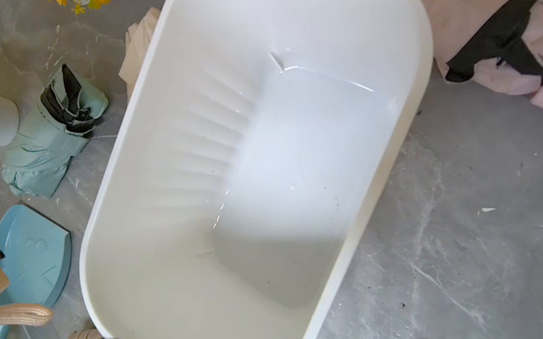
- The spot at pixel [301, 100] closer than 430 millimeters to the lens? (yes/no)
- Yes
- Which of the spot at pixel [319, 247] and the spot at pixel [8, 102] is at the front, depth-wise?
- The spot at pixel [319, 247]
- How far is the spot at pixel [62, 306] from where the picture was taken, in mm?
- 416 millimeters
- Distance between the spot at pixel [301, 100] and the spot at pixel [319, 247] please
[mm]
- 130 millimeters
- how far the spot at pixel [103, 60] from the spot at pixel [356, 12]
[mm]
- 360 millimeters
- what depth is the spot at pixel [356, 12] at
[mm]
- 195 millimeters
